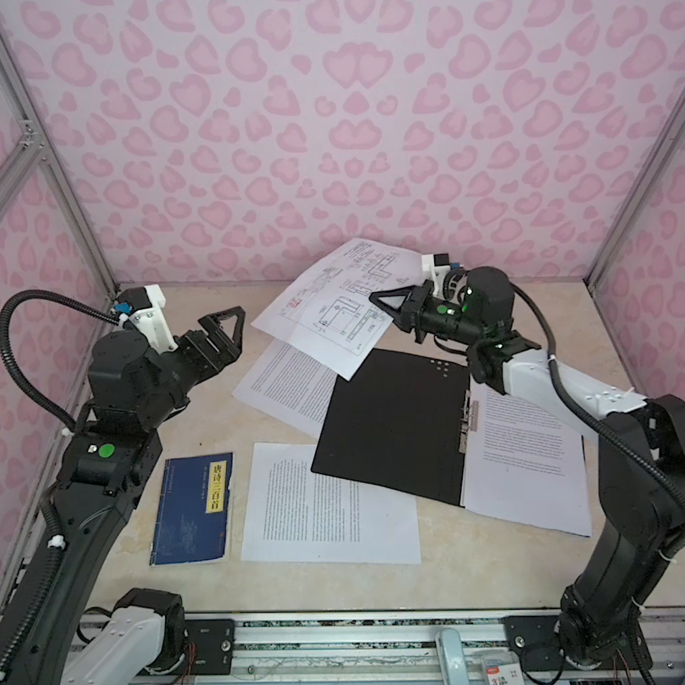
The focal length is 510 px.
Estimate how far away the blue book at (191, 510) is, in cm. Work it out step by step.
Edges: (186, 564), (196, 455)
True span ~ 18.4 cm
Span in the image = sqrt((196 - 186)**2 + (564 - 455)**2) = 109 px
Distance = focal length * true span / span in the image = 510 * 18.4 / 109 = 86.1 cm
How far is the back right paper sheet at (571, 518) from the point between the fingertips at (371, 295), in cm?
51.4
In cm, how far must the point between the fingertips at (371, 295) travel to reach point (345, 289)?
5.3
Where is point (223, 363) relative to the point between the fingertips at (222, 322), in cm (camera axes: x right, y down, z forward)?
1.8, 5.2, -8.2
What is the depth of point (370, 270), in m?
0.905
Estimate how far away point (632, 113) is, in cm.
94.6
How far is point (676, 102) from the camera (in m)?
0.928
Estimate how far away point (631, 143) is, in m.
0.991
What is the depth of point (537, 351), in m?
0.677
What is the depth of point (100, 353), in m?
0.522
